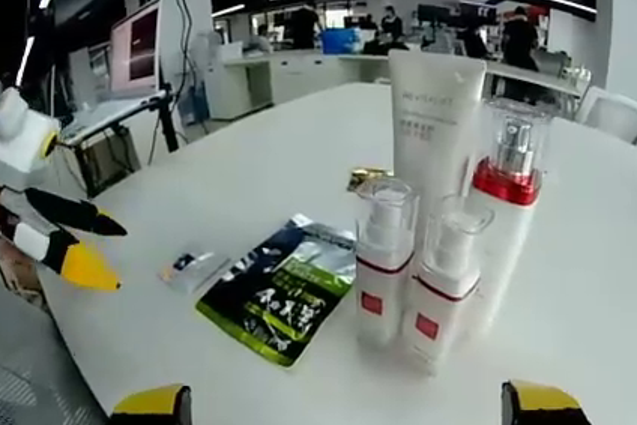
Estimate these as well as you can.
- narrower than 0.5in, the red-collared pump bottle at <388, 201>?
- no
